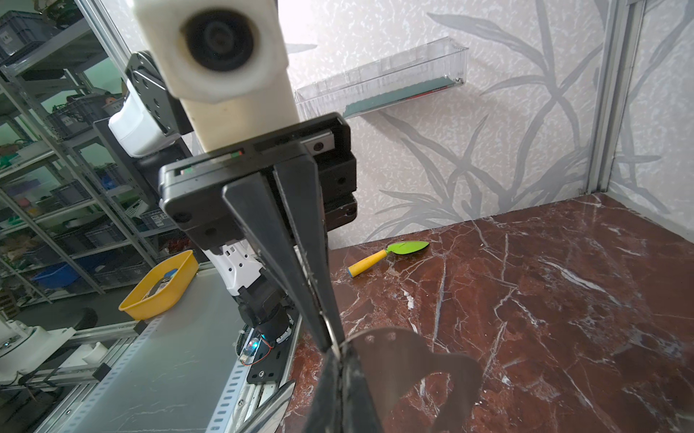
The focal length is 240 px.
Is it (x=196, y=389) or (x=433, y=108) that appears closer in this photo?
(x=196, y=389)

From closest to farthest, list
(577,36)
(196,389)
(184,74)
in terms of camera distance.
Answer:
(184,74)
(196,389)
(577,36)

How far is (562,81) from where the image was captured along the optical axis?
0.551 meters

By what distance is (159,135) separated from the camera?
25.4cm

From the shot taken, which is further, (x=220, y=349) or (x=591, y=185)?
(x=591, y=185)

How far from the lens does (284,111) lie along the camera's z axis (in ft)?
0.421

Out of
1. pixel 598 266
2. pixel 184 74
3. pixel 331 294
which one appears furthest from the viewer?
pixel 598 266

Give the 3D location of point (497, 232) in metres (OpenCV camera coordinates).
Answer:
(0.351, 0.034, 0.587)

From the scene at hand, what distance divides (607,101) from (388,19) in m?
0.495

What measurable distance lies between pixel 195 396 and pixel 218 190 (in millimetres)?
539

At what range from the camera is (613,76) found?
52.2cm

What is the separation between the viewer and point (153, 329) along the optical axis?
2.199 feet

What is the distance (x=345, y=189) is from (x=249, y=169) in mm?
66

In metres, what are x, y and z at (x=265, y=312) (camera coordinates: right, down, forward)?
(-0.151, 0.166, 0.447)

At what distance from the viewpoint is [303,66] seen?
57.6 cm

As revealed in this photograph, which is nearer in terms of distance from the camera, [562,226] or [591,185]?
[562,226]

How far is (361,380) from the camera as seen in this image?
0.242ft

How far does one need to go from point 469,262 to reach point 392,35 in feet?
1.601

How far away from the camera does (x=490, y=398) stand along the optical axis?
0.336 m

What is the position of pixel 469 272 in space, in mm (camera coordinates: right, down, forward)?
(252, 109, 516)

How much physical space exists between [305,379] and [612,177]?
31.45 inches

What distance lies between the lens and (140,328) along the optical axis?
26.87 inches

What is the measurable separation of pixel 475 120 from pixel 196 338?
844 millimetres
